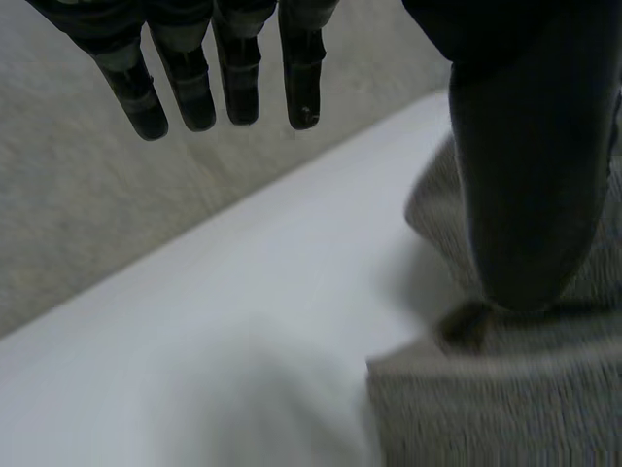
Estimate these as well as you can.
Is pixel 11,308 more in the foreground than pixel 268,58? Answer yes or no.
Yes.
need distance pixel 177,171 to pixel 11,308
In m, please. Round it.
~0.31 metres
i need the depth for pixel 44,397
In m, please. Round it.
0.36 metres, roughly.
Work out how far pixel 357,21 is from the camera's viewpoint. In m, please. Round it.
Estimated at 0.81 metres.
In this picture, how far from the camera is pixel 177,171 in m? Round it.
It's roughly 0.64 metres from the lens.
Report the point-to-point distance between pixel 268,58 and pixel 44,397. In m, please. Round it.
Around 0.62 metres, point to point.
